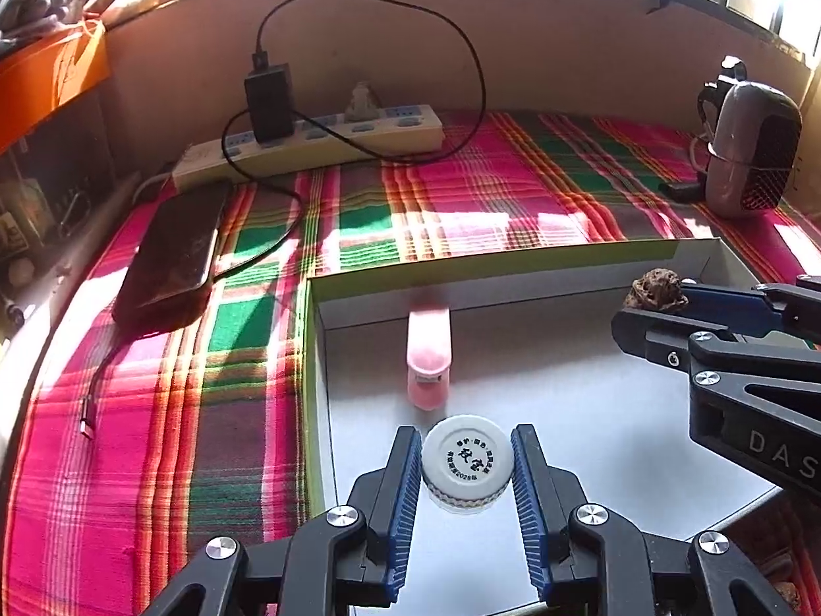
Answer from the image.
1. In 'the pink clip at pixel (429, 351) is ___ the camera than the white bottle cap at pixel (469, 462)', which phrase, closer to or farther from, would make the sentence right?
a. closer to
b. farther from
b.
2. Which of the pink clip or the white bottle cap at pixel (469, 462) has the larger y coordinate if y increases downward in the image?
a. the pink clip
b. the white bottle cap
b.
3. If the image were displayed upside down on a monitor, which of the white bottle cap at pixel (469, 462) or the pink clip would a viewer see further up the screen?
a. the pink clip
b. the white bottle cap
b.
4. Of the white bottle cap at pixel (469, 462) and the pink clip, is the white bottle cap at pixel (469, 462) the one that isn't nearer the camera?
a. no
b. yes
a.
